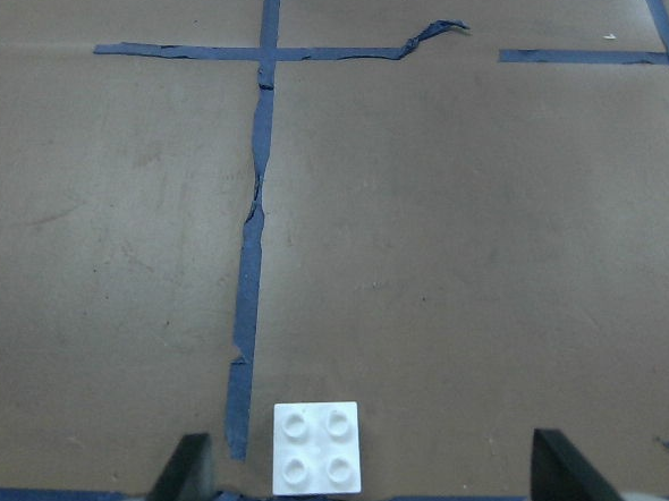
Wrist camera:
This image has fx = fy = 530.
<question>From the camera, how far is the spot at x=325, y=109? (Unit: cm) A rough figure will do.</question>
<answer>29 cm</answer>
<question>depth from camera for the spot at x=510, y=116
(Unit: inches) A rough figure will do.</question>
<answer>11 in</answer>
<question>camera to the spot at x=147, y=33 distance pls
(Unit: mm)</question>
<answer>316 mm</answer>
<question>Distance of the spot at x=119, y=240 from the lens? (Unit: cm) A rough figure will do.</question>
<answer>26 cm</answer>
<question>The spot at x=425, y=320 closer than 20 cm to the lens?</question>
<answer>no</answer>
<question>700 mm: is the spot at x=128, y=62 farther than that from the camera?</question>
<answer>no</answer>
